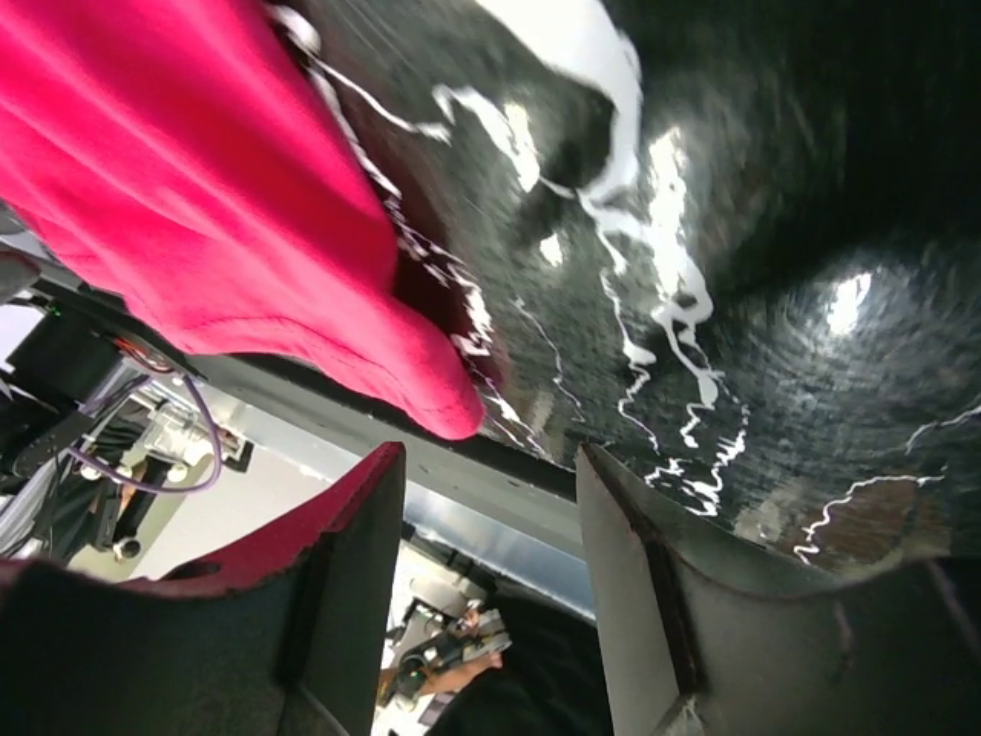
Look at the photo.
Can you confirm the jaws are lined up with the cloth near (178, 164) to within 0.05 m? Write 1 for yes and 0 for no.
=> 0
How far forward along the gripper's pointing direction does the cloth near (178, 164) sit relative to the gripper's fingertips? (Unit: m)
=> 0.016
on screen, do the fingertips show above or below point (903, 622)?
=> above
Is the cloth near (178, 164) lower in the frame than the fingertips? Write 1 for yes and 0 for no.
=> 0
